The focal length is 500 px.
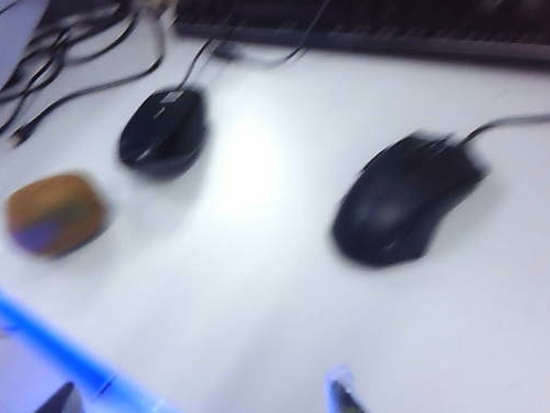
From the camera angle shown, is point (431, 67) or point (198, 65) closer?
point (431, 67)

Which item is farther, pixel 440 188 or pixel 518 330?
pixel 440 188

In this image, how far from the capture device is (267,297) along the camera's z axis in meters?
0.333

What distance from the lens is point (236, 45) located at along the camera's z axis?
0.506 metres

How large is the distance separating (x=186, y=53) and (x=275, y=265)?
0.278 metres

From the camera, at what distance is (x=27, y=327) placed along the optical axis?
1.155 feet

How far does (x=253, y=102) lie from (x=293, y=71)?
0.171ft

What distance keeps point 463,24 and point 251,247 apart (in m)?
0.257

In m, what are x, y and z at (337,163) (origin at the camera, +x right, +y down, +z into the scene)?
(0.049, -0.033, 0.395)

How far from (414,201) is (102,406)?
0.759 ft

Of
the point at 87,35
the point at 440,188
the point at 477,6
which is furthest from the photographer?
the point at 87,35

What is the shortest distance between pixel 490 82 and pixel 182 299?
0.304m

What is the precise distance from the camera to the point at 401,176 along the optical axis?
1.097 ft

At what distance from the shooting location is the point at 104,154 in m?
0.442

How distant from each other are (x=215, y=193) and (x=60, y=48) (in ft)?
0.991

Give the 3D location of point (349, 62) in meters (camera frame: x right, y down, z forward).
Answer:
(0.069, -0.134, 0.467)

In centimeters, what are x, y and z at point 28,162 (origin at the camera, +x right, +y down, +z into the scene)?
(-22.6, -4.0, 45.0)

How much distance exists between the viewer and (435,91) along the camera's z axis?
0.428 meters

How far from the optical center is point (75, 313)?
1.139 ft

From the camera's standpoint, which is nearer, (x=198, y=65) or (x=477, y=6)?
(x=477, y=6)

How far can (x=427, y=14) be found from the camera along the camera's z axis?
0.434 m

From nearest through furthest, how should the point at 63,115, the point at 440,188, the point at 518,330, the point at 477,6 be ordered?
the point at 518,330 → the point at 440,188 → the point at 477,6 → the point at 63,115

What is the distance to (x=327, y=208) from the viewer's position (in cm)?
37.0
